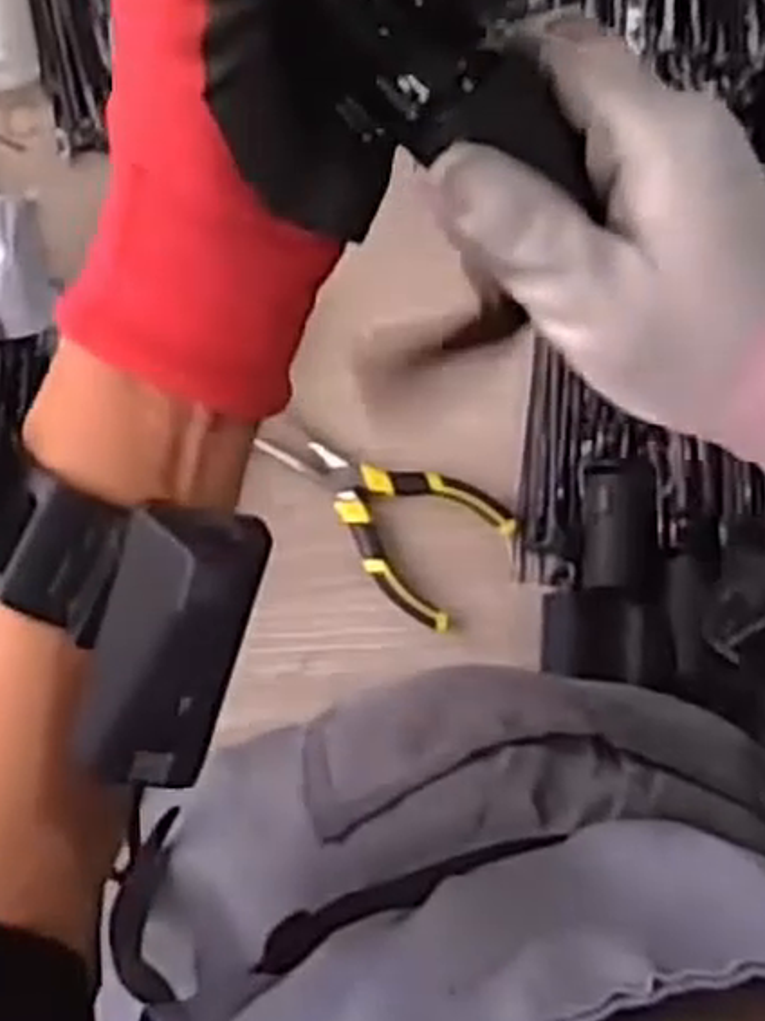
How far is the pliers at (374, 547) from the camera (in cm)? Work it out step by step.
Edges: (257, 449), (516, 545)
Physical size across the line of sight: about 16.2 cm
Size in pixels = sqrt((516 - 257)^2 + (545 - 449)^2) = 276 px
Focal length: about 1310 px
Distance from the camera = focal length * physical size / size in pixels = 1310 * 16.2 / 276 = 76.9 cm
